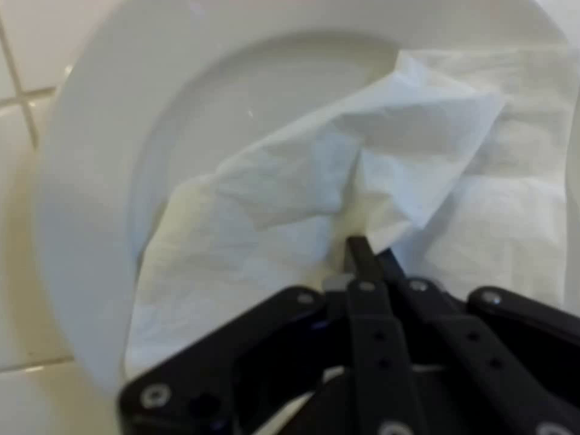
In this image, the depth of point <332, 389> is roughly 3.6 inches.
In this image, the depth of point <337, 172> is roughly 6.7 inches.
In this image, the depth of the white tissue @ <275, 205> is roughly 6.8 inches.
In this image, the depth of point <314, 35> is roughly 6.5 inches.
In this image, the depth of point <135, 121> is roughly 6.7 inches.
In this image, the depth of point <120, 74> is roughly 6.6 inches.
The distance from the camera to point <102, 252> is 7.0 inches.
